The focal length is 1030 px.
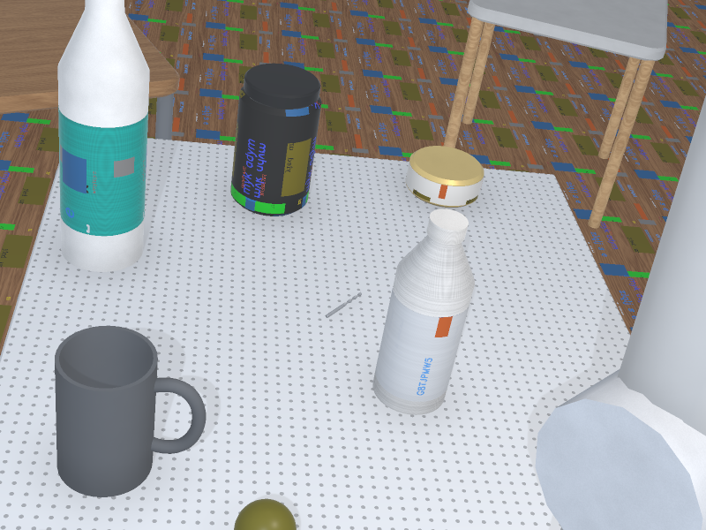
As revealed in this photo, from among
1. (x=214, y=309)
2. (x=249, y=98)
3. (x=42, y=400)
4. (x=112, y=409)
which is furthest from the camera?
(x=249, y=98)

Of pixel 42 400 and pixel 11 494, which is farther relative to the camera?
pixel 42 400

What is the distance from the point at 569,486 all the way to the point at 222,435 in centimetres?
32.3

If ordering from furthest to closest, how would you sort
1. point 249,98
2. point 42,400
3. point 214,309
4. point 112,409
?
1. point 249,98
2. point 214,309
3. point 42,400
4. point 112,409

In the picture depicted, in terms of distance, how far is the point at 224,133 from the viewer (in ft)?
8.412

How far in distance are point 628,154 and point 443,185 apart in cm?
182.9

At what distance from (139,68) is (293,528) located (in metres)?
0.405

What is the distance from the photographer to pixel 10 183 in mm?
2238

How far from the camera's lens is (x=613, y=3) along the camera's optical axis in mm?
2400

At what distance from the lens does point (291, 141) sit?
1014 mm

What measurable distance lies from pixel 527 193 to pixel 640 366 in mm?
677

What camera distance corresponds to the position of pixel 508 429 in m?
0.853

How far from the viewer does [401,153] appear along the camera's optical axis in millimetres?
2618

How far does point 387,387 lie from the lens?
84.5 centimetres

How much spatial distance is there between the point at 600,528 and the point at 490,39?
2.254 metres

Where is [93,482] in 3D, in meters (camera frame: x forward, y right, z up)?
(0.723, -0.182, -0.153)

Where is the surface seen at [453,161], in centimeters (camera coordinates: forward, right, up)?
(115.1, 11.2, 11.6)

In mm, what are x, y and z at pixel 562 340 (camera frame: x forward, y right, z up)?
(965, 197, -71)

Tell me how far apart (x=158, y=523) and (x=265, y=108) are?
43.6 centimetres

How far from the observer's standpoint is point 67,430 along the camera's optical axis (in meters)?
0.704

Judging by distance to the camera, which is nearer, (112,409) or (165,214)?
(112,409)

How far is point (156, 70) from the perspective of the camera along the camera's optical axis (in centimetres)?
175.2

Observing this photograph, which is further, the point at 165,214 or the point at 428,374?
the point at 165,214
